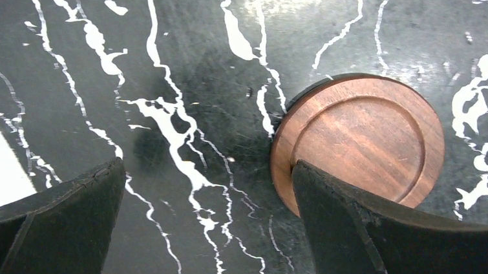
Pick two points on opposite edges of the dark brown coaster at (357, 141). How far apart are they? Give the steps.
True span ≈ 8.0 cm
Edge pixels: (272, 149), (443, 137)
Apparent span = sqrt((443 - 272)^2 + (149 - 137)^2) = 171 px
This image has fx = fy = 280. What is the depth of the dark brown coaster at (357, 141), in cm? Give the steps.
Distance from the camera = focal length * true span / apparent span = 280 * 8.0 / 171 = 13.1 cm
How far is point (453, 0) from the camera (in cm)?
13.1
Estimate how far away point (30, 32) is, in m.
0.147
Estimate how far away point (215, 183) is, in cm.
16.4
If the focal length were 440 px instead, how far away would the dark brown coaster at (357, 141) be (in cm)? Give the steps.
Distance from the camera = focal length * true span / apparent span = 440 * 8.0 / 171 = 20.6 cm
